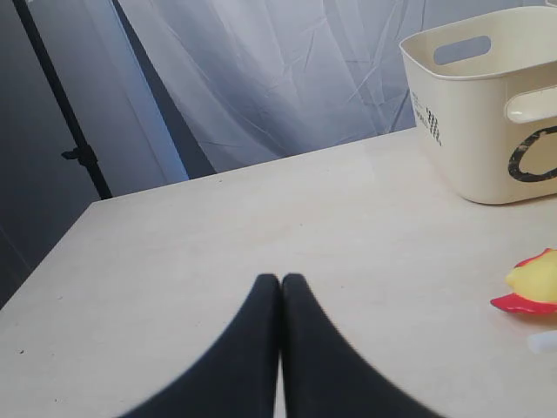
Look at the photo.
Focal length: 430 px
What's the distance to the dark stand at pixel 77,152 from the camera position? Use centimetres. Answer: 82.5 centimetres.
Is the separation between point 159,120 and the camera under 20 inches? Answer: No.
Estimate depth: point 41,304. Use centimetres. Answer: 52.3 centimetres.
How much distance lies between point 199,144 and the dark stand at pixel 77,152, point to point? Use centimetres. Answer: 28.0 centimetres.
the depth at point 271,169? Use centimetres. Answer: 69.2 centimetres.
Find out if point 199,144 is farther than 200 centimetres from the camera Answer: No.
